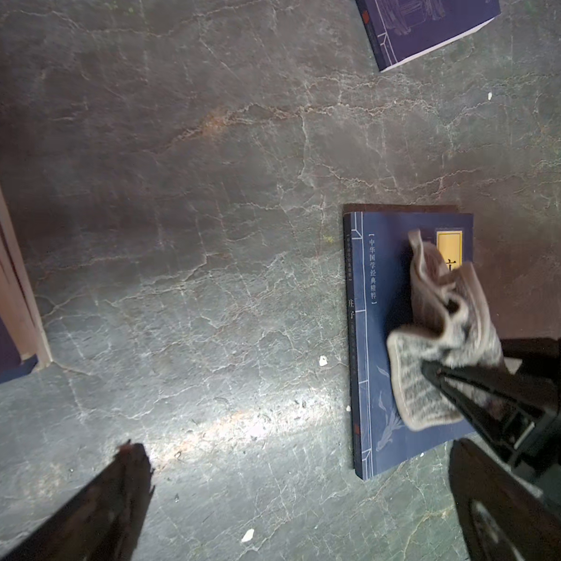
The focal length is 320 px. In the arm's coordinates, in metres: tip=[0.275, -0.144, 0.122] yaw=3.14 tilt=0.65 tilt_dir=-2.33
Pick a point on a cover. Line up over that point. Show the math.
Cover: pixel (375, 340)
Spot straight below the gripper: (217, 364)
Error right in the picture ≈ 0.116 m
Error up in the picture ≈ 0.004 m
Picture right, in the arm's axes = (cos(yaw), sin(yaw)) = (cos(3.14), sin(3.14)) = (-1.000, 0.002)
Picture up, in the arm's axes = (-sin(yaw), cos(yaw)) = (-0.002, -1.000)
Move = error right × picture right + error up × picture up = 0.116 × (-1.000, 0.002) + 0.004 × (-0.002, -1.000) = (-0.116, -0.004) m
New position = tip + move = (0.275, -0.144) + (-0.116, -0.004) = (0.159, -0.148) m
Distance to move = √((-0.116)² + (-0.004)²) = 0.116 m
Lined up already (within 0.02 m)? 0.116 ≥ 0.02, so no
